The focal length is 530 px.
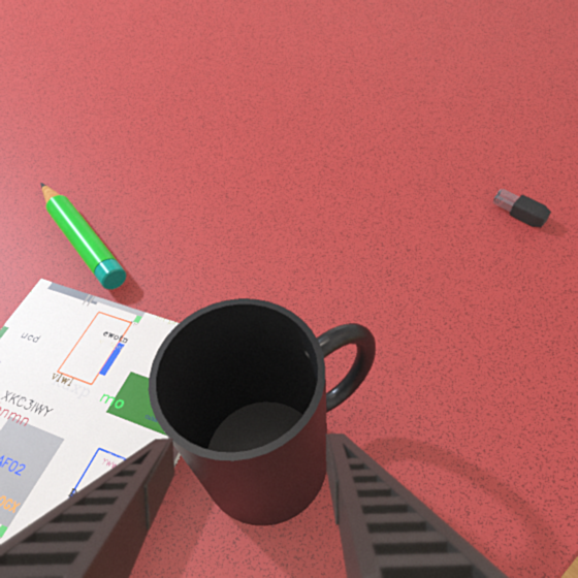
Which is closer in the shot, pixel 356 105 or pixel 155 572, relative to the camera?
pixel 155 572

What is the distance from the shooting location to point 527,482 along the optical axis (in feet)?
0.960

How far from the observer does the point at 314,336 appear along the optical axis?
0.226 metres

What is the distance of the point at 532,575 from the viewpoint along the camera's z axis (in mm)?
267

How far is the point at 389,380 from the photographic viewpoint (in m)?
0.333

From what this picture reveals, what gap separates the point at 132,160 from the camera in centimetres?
47.0

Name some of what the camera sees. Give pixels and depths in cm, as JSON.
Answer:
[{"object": "mug", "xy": [253, 400], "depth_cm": 32.3}, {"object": "plug", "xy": [522, 207], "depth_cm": 39.0}, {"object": "marker", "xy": [84, 239], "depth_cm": 39.3}, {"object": "book", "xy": [70, 396], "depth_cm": 31.3}]

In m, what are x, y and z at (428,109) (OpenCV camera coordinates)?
(0.126, -0.162, 0.483)

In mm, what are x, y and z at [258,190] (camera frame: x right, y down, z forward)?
(-25, -81, 438)

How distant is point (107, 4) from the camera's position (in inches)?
25.06

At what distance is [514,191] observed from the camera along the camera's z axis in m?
0.418

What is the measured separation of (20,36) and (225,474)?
60.3 centimetres

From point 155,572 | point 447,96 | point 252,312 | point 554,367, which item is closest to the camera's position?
point 252,312

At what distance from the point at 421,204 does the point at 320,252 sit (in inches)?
3.59

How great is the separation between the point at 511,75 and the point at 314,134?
0.200m

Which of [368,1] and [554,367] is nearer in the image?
[554,367]

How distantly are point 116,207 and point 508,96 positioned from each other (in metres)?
0.361

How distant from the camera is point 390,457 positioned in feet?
1.002
